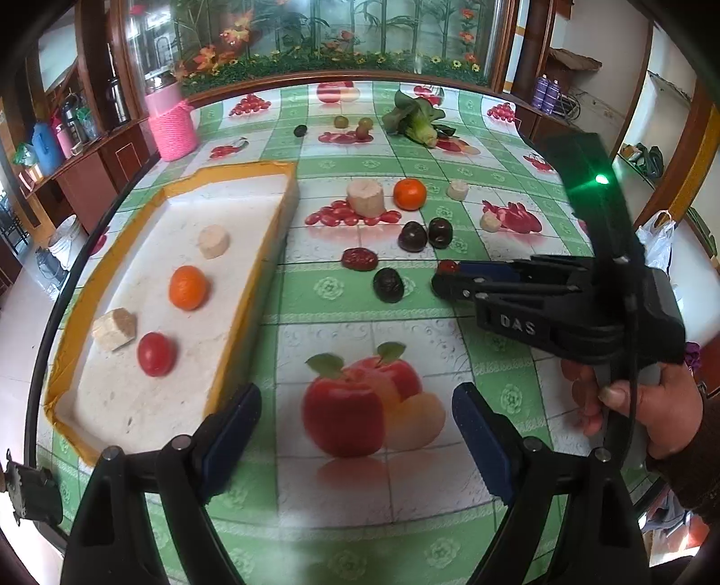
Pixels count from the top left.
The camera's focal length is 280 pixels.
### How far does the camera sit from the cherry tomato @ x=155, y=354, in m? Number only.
0.155

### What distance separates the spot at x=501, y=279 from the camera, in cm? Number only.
18.4

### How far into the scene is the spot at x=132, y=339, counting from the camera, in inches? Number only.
7.2

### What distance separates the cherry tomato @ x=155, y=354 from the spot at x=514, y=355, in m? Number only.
0.265

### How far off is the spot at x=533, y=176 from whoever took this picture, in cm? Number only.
36.3

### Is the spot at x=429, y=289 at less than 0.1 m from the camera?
No.

